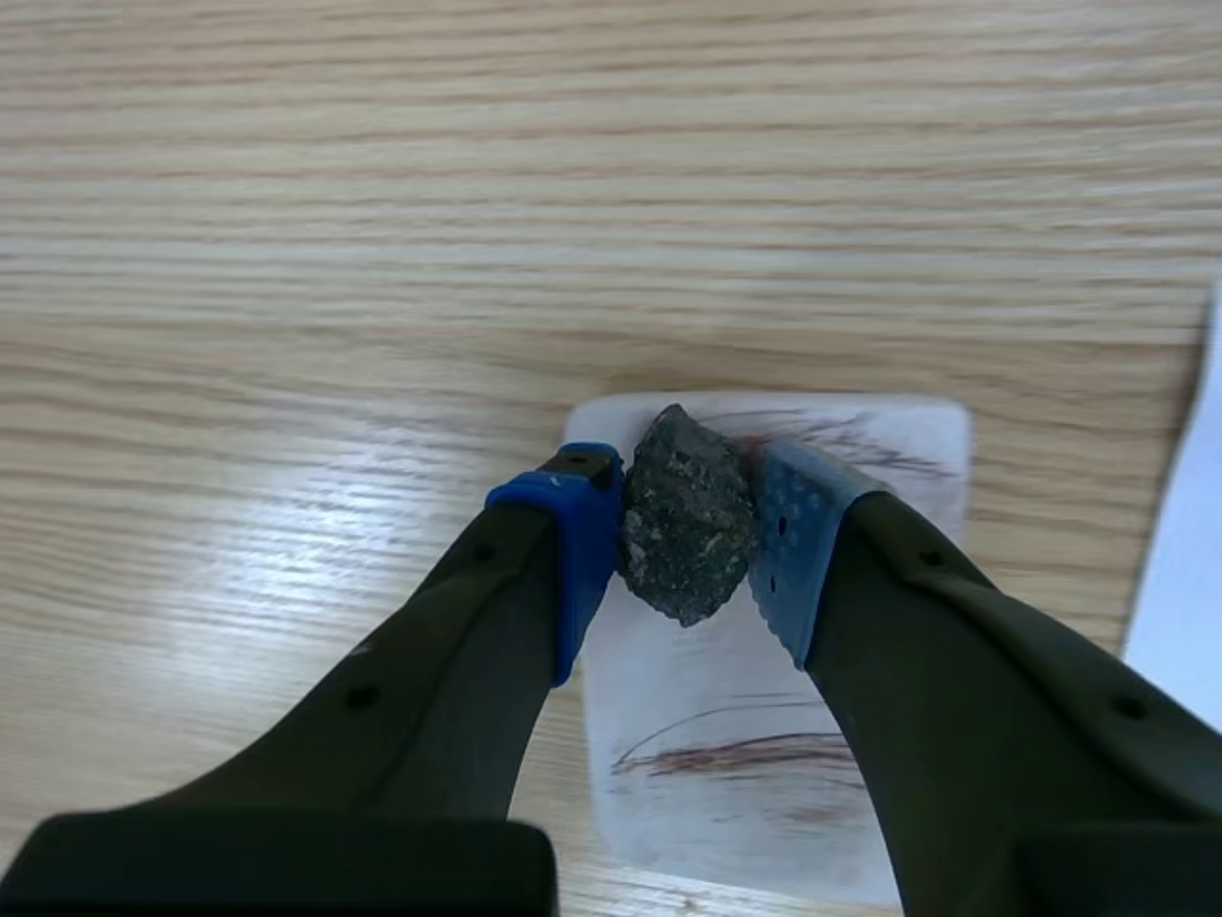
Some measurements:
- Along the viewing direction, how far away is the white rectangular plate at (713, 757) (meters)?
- 0.141 m
